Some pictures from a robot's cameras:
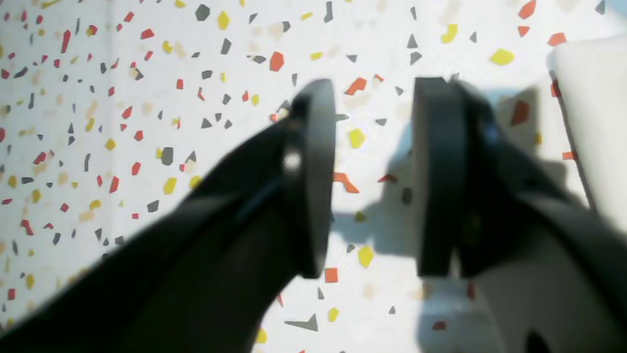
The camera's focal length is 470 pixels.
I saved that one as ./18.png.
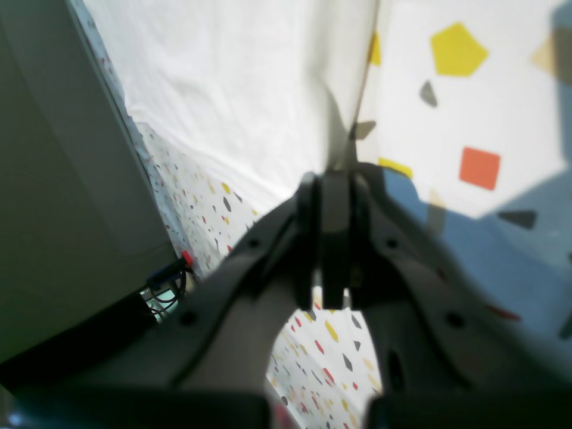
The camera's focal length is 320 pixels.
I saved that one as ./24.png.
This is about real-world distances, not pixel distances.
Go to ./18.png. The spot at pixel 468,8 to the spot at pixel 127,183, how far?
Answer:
about 28.0 cm
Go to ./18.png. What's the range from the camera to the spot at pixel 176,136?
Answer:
about 35.5 cm
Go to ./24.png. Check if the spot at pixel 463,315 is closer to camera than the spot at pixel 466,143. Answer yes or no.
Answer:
yes
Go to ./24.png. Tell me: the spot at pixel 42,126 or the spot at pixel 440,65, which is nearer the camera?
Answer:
the spot at pixel 440,65
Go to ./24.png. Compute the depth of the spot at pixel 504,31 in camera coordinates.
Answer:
about 6.4 cm
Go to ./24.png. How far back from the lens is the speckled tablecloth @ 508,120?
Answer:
about 7.1 cm
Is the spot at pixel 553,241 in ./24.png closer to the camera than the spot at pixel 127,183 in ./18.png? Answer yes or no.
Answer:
yes
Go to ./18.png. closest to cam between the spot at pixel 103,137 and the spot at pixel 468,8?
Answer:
the spot at pixel 468,8
